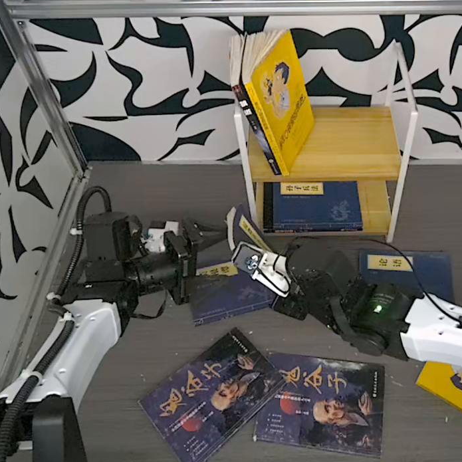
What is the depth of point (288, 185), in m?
1.104
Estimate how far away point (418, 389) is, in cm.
88.5
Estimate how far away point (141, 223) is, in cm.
72.0
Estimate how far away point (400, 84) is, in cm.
112.7
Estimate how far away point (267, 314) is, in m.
0.984
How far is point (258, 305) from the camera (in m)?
0.990
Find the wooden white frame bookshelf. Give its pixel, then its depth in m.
(348, 174), 0.942 m
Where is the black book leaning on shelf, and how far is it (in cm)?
(241, 90), 78.4 cm
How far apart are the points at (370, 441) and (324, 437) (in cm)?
7.5
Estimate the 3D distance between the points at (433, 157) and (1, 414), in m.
1.091
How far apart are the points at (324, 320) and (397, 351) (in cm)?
10.0
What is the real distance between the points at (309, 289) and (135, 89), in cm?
74.6
